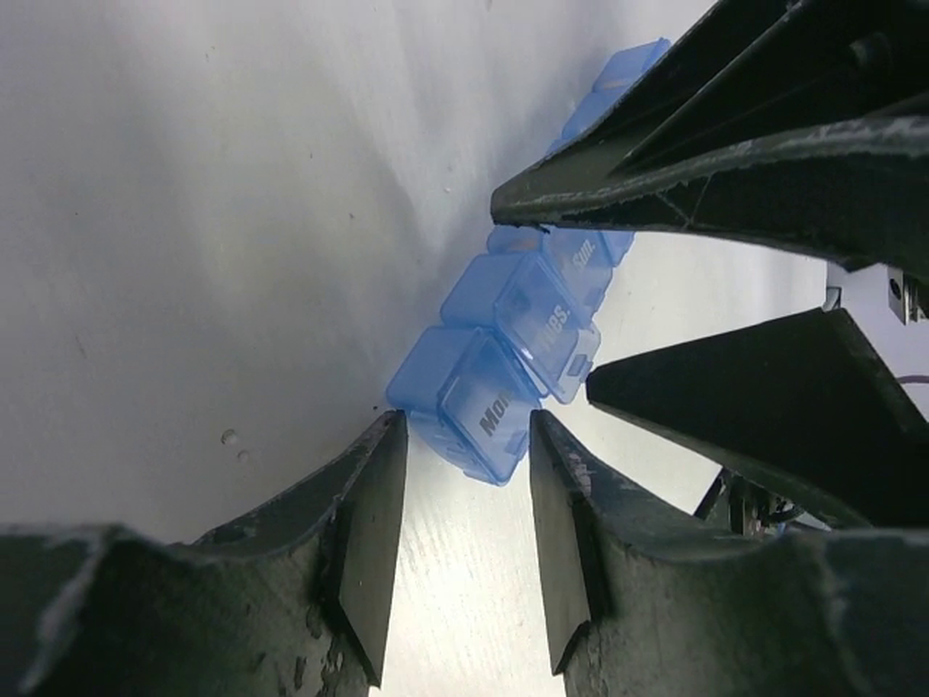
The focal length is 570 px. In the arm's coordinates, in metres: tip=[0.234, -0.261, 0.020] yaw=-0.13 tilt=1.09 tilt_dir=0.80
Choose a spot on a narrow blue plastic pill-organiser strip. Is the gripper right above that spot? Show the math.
Narrow blue plastic pill-organiser strip: pixel (517, 341)
Where the gripper would land: (464, 420)
Error right in the image: about 0.009 m
Error up in the image: about 0.020 m
Image right, in the arm's axes = (cos(yaw), sin(yaw)) = (cos(-0.13), sin(-0.13)) = (0.992, -0.130)
Image up, in the arm's axes = (-sin(yaw), cos(yaw)) = (0.130, 0.992)
Move = error right * image right + error up * image up = 0.009 * (0.992, -0.130) + 0.020 * (0.130, 0.992) = (0.012, 0.019) m
Goal = tip + move = (0.234, -0.261) + (0.012, 0.019) = (0.246, -0.242) m
Length of the move = sqrt(0.012^2 + 0.019^2) = 0.022 m
Lined up (within 0.02 m)? 0.022 >= 0.02, so no
